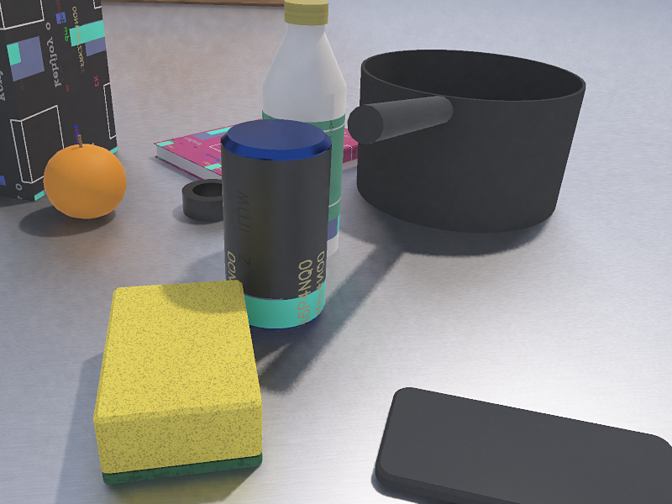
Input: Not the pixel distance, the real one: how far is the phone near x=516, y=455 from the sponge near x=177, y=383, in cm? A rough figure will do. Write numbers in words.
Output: Seventeen centimetres
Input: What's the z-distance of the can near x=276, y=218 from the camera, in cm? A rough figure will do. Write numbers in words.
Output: Thirty-eight centimetres
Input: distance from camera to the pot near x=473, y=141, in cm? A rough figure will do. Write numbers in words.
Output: Fifty-two centimetres
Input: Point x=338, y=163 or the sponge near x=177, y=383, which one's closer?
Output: The sponge near x=177, y=383
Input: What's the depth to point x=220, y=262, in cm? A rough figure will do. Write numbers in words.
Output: Fifty centimetres
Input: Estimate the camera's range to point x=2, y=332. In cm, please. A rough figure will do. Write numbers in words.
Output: Forty-one centimetres
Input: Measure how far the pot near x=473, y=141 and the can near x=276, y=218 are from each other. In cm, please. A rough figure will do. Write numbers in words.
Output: Twenty-two centimetres
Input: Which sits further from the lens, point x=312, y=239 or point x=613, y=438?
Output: Point x=312, y=239
